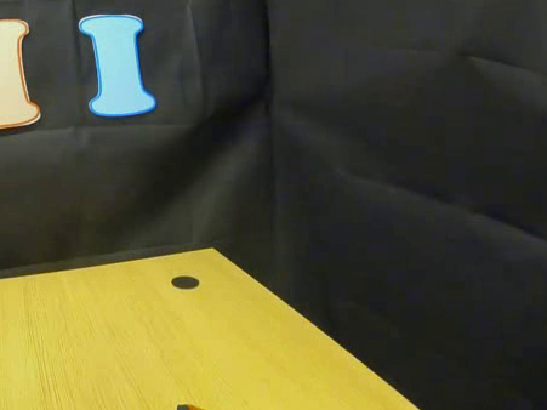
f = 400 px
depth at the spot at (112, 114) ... 844 mm
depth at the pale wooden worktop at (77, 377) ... 421 mm
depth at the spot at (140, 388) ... 430 mm
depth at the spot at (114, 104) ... 845 mm
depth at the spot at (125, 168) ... 882 mm
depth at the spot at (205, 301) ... 697 mm
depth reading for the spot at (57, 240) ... 801 mm
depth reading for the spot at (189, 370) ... 489 mm
